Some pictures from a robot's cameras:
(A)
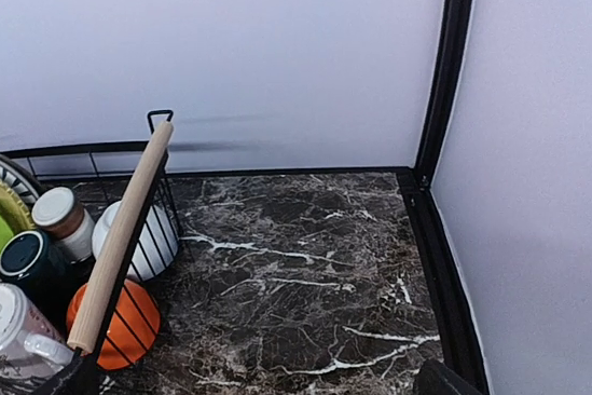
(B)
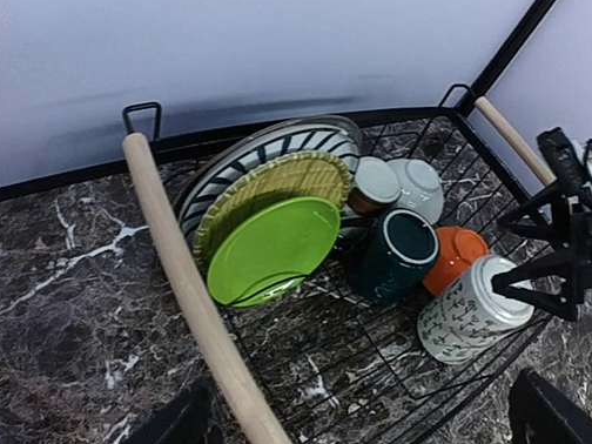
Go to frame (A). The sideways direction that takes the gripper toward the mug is left.
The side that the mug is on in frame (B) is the right.
